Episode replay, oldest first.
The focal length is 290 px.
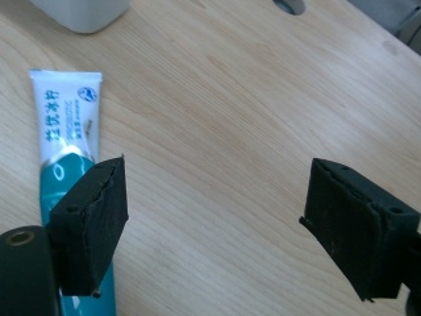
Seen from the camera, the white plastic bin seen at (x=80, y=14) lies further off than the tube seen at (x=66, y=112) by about 0.028 meters.
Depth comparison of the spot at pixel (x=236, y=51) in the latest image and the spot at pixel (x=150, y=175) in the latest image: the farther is the spot at pixel (x=236, y=51) in the latest image.
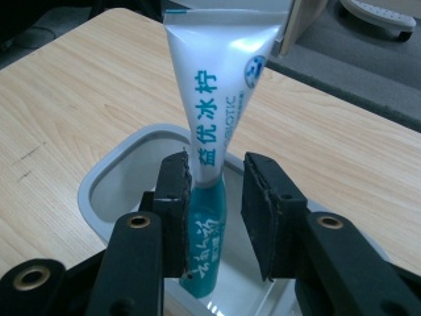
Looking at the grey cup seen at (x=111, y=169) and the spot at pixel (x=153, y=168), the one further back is the spot at pixel (x=153, y=168).
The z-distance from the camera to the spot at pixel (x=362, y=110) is 0.359 meters.
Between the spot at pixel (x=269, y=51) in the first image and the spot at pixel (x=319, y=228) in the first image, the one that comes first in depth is the spot at pixel (x=319, y=228) in the first image.
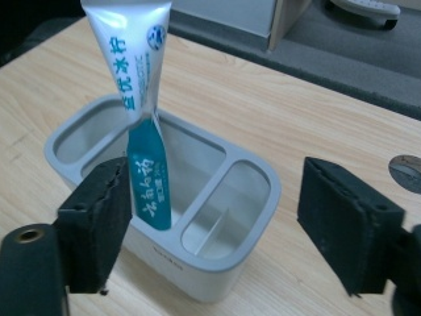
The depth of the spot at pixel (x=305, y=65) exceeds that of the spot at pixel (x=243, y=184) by 1.187 meters.
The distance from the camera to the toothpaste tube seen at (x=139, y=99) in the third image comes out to 0.157 meters.
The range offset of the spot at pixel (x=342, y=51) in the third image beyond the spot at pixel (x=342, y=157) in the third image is 1.128 meters.
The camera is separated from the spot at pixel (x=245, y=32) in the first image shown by 0.294 meters.
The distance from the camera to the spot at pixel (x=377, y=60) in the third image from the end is 0.368 meters.
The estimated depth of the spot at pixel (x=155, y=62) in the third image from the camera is 0.158 meters.
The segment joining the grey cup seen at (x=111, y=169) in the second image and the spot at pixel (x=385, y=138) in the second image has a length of 0.308 meters.
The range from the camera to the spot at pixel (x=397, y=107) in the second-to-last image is 1.252 meters.
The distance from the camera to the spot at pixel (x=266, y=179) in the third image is 0.174 meters.
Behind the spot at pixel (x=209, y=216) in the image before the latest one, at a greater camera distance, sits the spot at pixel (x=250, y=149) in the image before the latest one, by 0.183 meters.
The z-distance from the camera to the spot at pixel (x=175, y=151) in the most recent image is 0.217 meters.
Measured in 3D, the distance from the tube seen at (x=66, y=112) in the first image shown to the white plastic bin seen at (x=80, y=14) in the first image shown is 0.081 meters.
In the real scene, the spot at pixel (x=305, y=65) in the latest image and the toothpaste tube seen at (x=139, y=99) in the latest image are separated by 1.383 meters, point to point.
